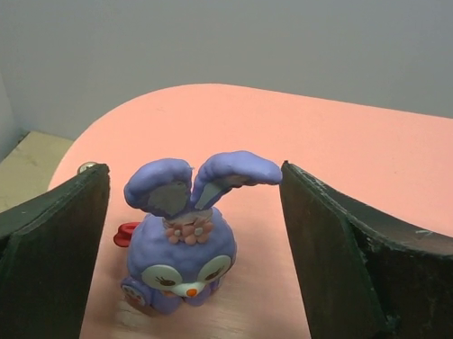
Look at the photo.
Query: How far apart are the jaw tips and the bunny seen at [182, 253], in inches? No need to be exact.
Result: That's about 2 inches.
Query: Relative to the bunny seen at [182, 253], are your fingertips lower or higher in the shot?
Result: In the shot, the fingertips appear higher than the bunny seen at [182, 253].
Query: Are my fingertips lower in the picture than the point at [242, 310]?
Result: No.
